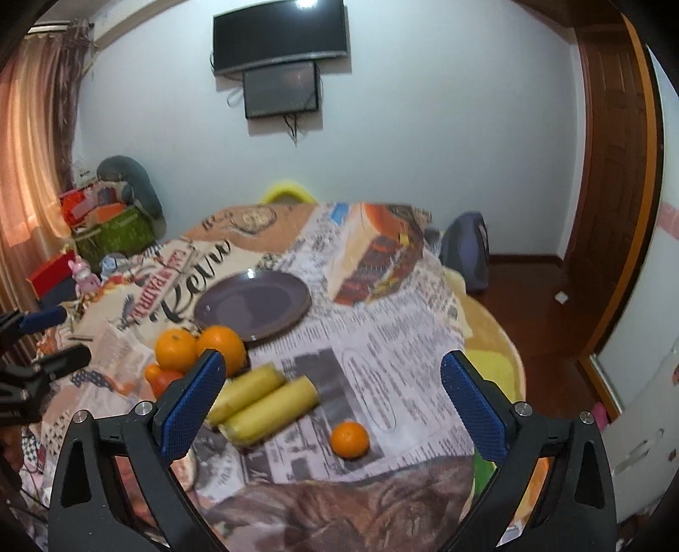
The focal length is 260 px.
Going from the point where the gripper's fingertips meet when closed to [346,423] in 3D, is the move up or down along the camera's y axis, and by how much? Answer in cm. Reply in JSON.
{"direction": "down", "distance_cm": 10.1}

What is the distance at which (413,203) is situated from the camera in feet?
4.718

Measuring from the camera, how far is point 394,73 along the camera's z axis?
1.040 meters

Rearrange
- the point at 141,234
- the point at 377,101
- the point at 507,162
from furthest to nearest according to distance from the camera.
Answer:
the point at 141,234
the point at 507,162
the point at 377,101

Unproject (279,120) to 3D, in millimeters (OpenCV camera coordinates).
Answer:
(-284, -864, 1208)

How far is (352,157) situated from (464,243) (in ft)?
2.505

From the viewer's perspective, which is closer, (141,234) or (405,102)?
(405,102)

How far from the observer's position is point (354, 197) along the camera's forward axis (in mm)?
1439

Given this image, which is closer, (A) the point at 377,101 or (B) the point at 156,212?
(A) the point at 377,101

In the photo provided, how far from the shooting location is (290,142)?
4.180ft

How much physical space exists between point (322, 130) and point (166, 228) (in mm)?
1208

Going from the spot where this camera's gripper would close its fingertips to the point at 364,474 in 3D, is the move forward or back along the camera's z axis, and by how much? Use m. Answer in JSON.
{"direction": "forward", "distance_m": 0.071}

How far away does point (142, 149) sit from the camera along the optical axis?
4.026ft

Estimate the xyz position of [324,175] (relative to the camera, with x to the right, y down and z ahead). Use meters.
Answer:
(-0.038, -0.587, 1.373)

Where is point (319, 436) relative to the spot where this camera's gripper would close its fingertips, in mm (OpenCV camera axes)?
(-14, 123, 108)

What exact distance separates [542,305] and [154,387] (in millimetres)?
1798

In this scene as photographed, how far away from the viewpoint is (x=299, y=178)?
4.544 ft

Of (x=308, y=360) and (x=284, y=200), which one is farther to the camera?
(x=284, y=200)

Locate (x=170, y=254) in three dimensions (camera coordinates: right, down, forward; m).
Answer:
(-0.400, -0.066, 0.563)

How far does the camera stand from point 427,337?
1.135ft

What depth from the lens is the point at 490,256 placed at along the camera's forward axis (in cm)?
159.3

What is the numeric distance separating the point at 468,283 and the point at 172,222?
1.885 m

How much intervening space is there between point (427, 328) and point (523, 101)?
5.611 ft

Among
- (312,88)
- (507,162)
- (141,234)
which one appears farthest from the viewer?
(141,234)

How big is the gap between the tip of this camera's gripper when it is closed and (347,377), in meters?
0.191

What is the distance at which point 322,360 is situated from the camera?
32.8 cm

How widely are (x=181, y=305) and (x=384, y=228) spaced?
47.7cm
